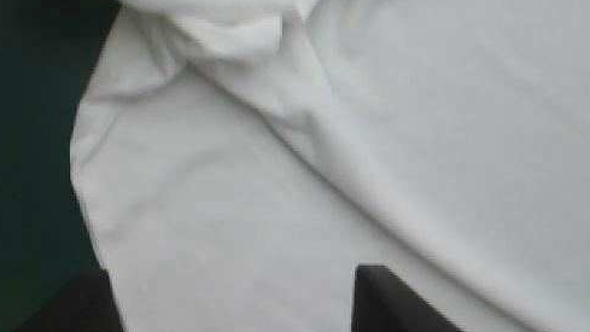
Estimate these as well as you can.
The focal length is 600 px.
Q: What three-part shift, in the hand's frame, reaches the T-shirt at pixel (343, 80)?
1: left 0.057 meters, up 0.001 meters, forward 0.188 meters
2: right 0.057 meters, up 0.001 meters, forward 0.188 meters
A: 2
